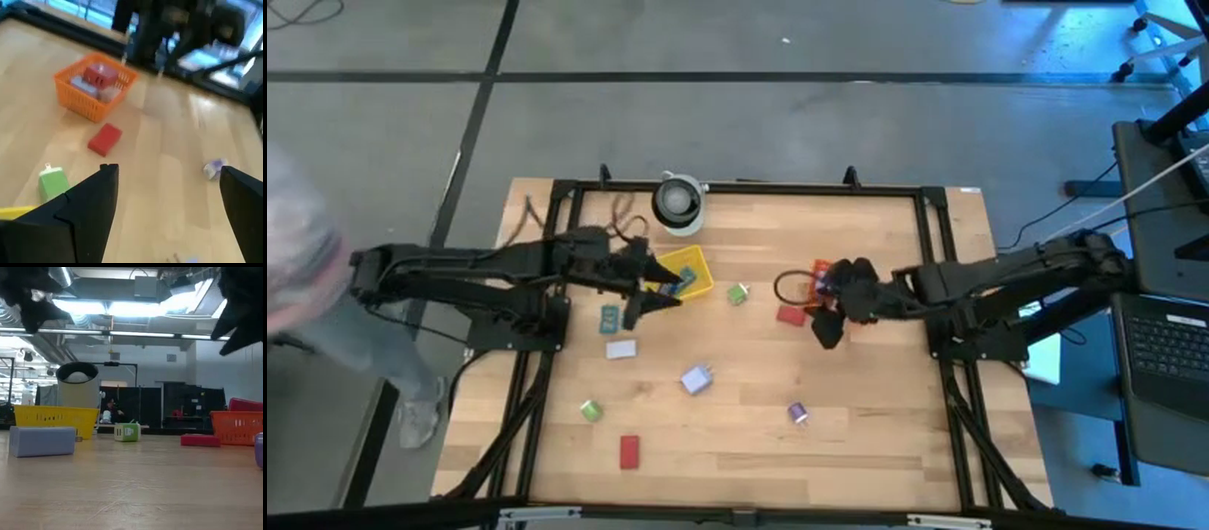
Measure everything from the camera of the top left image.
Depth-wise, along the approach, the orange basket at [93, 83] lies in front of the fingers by 33.7 cm.
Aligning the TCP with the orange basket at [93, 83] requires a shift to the left.
